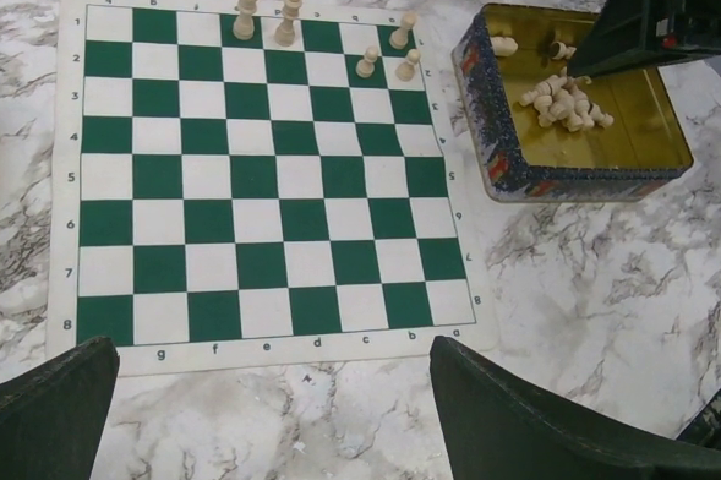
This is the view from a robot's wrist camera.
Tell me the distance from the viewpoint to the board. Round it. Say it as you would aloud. forty centimetres
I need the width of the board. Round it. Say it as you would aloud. thirty-three centimetres
